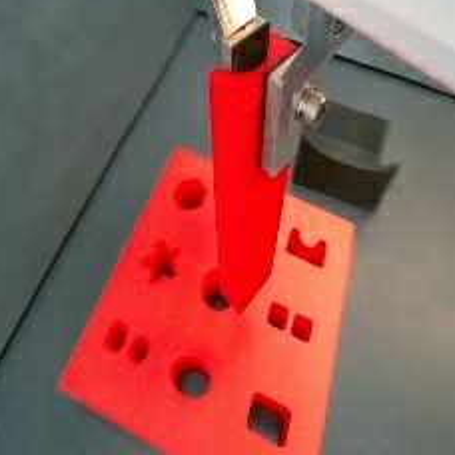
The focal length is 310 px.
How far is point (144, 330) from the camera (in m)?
0.299
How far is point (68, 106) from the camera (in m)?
0.370
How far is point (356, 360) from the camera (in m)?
0.342
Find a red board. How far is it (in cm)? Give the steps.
Pixel: (156, 322)
Endpoints: (114, 275), (331, 370)
Span in pixels = √((331 − 114)² + (370 − 275)²) = 237 px
Actual span ≈ 22.6 cm
Distance from the camera = focal length × actual span / span in pixels = 310 × 22.6 / 237 = 29.6 cm
